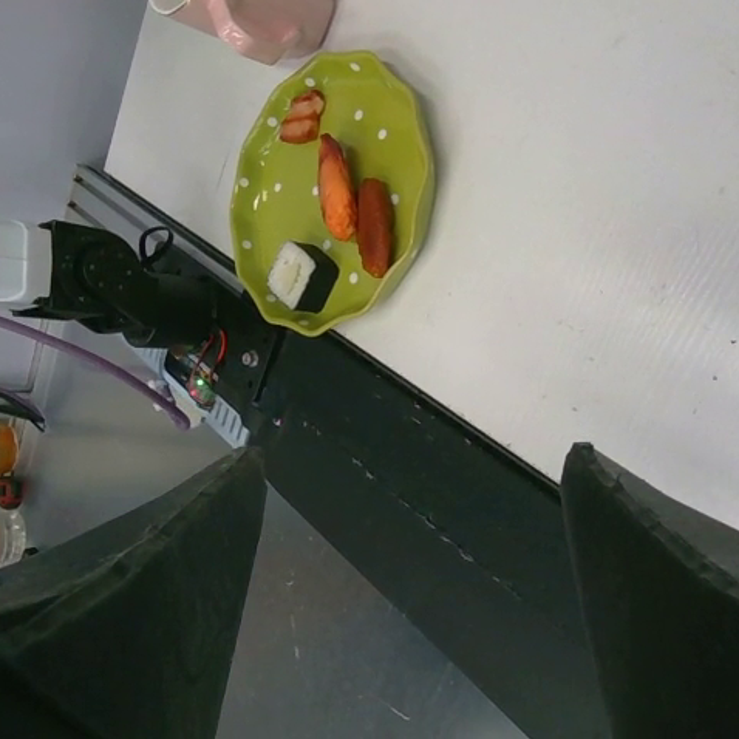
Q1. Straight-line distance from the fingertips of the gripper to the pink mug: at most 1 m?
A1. yes

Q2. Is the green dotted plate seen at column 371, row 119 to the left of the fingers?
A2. yes

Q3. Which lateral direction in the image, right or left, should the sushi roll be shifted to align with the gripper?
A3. right

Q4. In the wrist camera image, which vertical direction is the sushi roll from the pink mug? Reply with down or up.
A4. down

